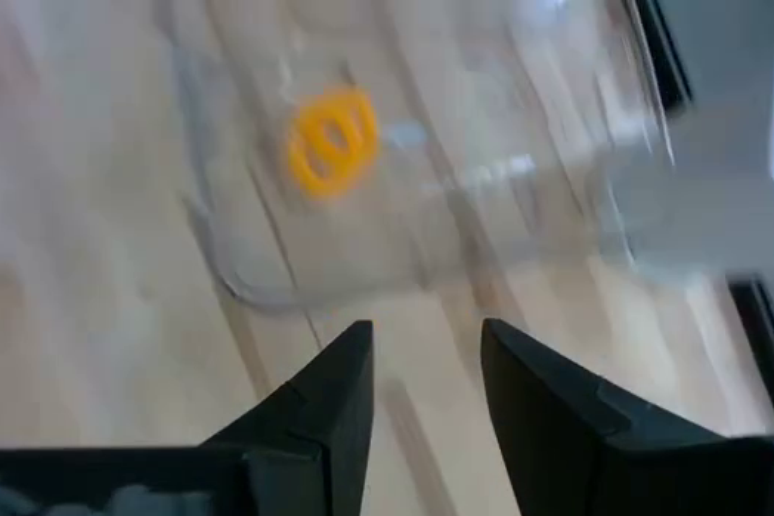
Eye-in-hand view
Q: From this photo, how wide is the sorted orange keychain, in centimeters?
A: 6.1
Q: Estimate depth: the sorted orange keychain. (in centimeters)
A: 30.5
